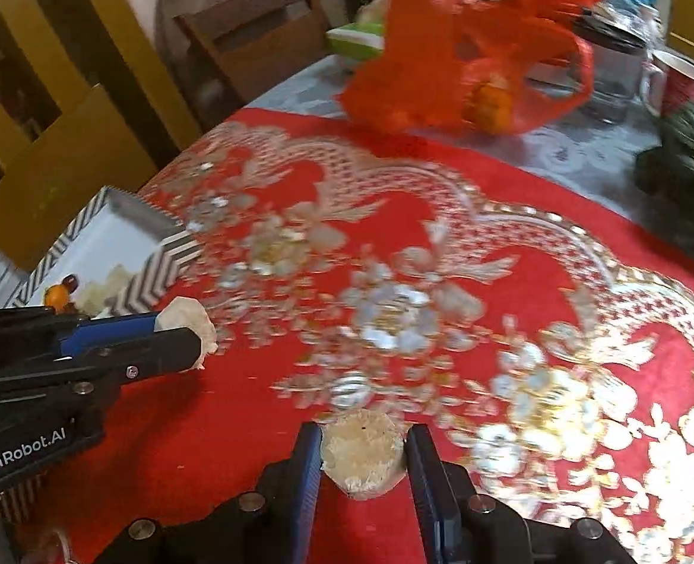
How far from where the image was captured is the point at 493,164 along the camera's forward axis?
0.28 metres

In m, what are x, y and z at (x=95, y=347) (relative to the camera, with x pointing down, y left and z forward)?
(0.020, 0.093, 0.110)

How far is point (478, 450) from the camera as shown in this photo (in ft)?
0.52

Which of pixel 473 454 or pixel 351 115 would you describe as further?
pixel 351 115

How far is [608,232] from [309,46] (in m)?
0.91

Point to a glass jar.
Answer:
[612,70]

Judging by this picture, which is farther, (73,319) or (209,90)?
(209,90)

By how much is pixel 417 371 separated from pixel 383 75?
0.861 feet

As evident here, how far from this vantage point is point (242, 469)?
0.591 feet

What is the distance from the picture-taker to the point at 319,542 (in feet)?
0.48

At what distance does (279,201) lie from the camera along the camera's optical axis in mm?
308

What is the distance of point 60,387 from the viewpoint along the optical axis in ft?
0.26

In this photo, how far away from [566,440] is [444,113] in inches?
10.21

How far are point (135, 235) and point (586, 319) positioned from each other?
0.41 meters

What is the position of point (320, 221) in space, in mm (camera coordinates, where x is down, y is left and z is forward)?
(-47, 20, 279)

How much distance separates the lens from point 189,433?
20.1 centimetres

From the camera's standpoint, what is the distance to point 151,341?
13.1cm

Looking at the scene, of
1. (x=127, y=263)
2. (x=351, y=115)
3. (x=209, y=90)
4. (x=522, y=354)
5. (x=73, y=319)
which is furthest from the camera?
(x=209, y=90)
